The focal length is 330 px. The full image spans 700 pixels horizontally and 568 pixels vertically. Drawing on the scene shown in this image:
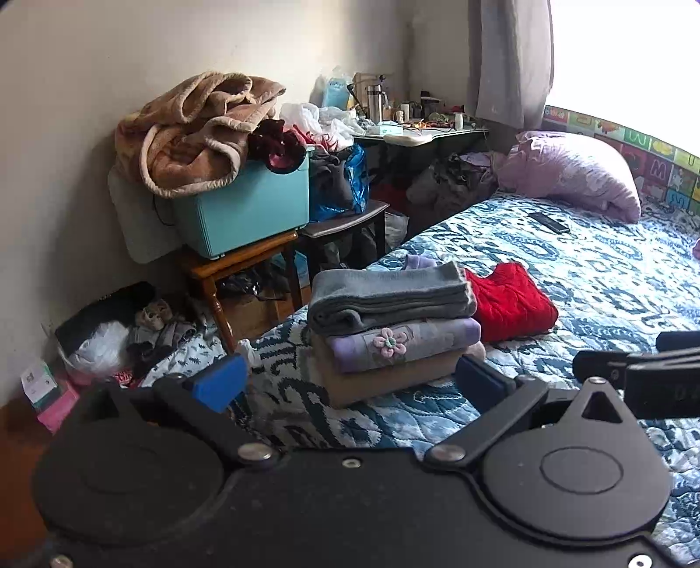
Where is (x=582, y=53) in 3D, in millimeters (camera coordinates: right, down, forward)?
(1230, -1216, 1068)

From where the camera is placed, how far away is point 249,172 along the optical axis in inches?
36.41

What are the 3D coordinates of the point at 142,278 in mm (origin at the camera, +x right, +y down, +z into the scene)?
(-848, -16, 1129)

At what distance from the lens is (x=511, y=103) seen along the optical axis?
1.480m

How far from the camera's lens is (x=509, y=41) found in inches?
51.03

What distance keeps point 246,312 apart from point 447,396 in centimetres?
94.3

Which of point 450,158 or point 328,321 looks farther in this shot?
point 450,158

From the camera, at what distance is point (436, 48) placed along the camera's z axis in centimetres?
171.9

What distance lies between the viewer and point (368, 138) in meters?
1.341

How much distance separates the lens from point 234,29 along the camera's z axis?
1049 mm

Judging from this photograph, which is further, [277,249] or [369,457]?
[277,249]

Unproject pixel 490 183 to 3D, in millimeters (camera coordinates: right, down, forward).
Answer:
(697, -495, 1483)

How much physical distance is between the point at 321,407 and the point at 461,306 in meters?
0.241

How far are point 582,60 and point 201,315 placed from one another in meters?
2.202

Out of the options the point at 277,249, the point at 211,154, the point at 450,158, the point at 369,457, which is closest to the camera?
the point at 369,457

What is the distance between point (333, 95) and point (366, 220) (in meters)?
0.767

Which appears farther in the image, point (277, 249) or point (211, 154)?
point (277, 249)

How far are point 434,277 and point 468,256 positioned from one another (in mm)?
346

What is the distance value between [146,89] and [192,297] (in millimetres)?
858

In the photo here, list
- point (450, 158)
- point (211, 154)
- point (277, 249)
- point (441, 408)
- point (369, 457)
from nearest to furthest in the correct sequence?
point (369, 457) < point (441, 408) < point (211, 154) < point (277, 249) < point (450, 158)

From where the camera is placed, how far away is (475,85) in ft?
5.190

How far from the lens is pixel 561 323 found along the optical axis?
0.520 m

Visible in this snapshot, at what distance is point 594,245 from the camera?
0.797 m
